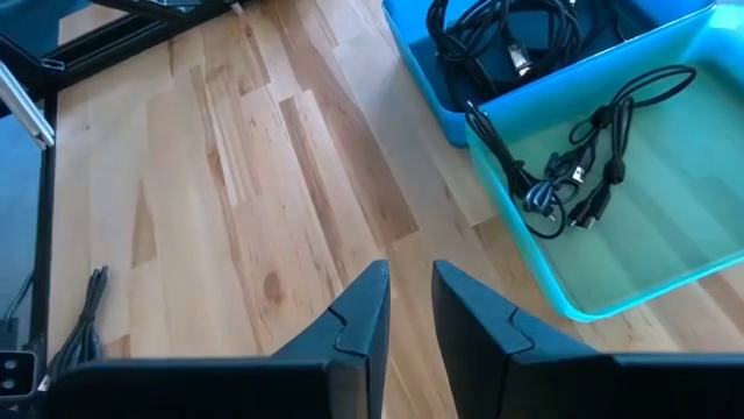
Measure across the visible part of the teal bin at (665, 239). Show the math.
True size ≈ 19.8 cm
Edges: (596, 55), (691, 282)
Size in pixels = √((691 - 596)² + (282 - 55)²) = 246 px
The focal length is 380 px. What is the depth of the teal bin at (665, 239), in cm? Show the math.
Depth = focal length × true size / size in pixels = 380 × 19.8 / 246 = 30.6 cm
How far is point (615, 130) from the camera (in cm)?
34.7
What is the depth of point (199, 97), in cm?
50.4
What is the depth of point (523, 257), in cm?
33.1
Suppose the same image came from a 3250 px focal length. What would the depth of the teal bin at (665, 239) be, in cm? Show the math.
Depth = focal length × true size / size in pixels = 3250 × 19.8 / 246 = 261.6 cm
